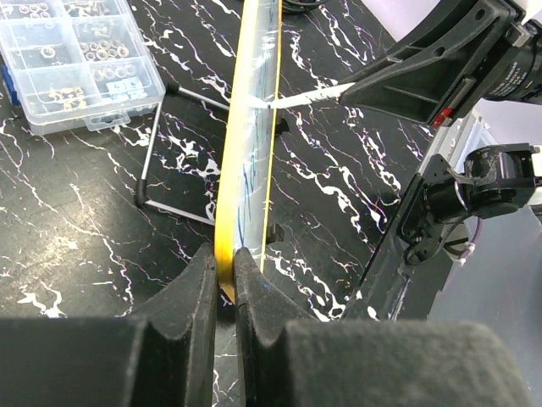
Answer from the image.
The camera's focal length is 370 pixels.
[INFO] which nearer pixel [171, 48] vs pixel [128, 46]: pixel [128, 46]
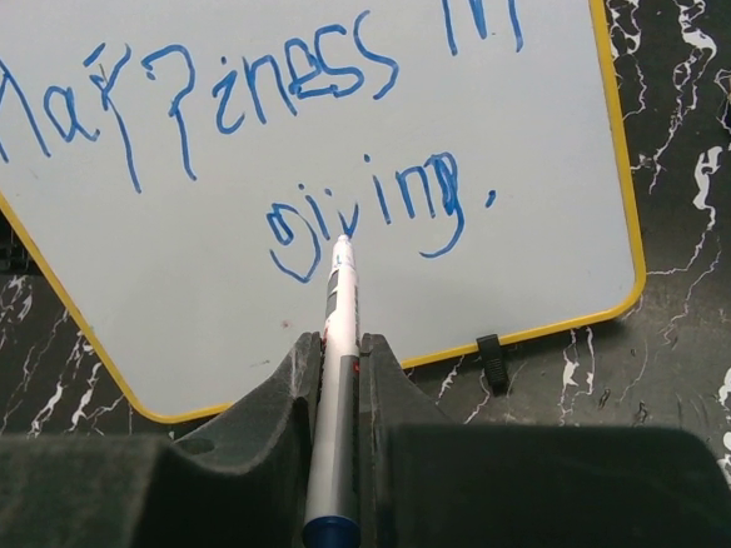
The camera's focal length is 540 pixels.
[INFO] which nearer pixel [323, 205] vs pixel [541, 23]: pixel [541, 23]
